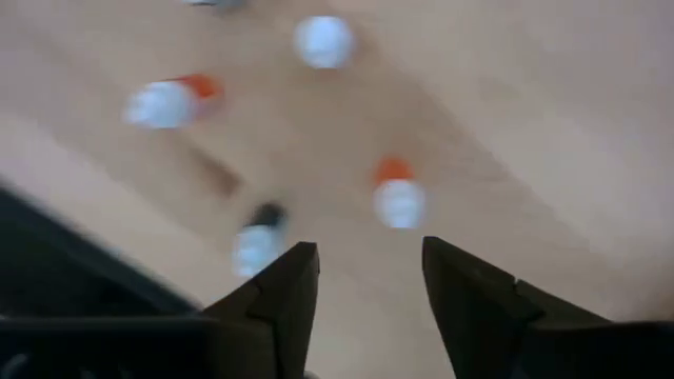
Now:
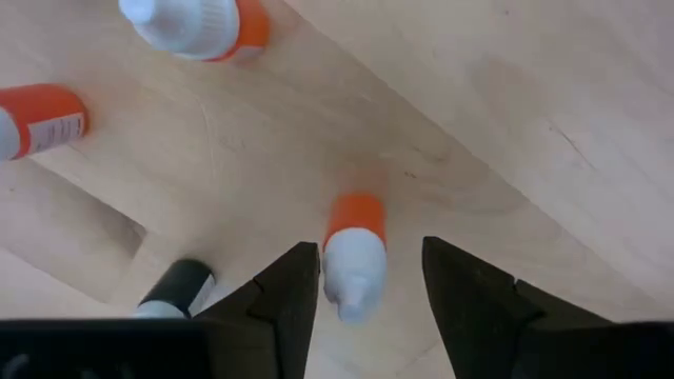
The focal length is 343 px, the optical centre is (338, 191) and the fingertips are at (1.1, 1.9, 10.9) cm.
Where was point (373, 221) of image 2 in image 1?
[406, 174]
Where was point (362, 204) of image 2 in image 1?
[397, 166]
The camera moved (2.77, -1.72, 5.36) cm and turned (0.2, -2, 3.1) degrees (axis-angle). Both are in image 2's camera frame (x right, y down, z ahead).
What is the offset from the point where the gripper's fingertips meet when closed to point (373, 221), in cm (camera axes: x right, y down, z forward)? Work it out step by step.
Same point in image 1: (406, 174)
Lens distortion: small
Without the rotation = (406, 174) rotated by (-0.2, 2, -3.1) degrees = (418, 171)
Shift in y = 171 - 221 = -50 px
Pixels from centre = 171 - 191 = -20 px
Depth = (focal length * move down - pixels from centre * move ahead) / shift = (343 * (-1.72) - (-20) * 5.36) / (-50) = (-589.96 - (-107.2)) / (-50) = -482.76 / (-50) = 9.7 cm
Right of the camera = (x - centre x) * depth / focal length = (373 - 338) * 9.7 / 343 = 1.0 cm
Down from the camera = (y - centre y) * depth / focal length = (221 - 191) * 9.7 / 343 = 0.8 cm
Offset = (right, down, depth) - fingertips = (1.0, 0.8, 9.7) - (1.1, 1.9, 10.9) = (-0.1, -1.1, -1.2) cm
Would the fingertips close on that exact spot? maybe
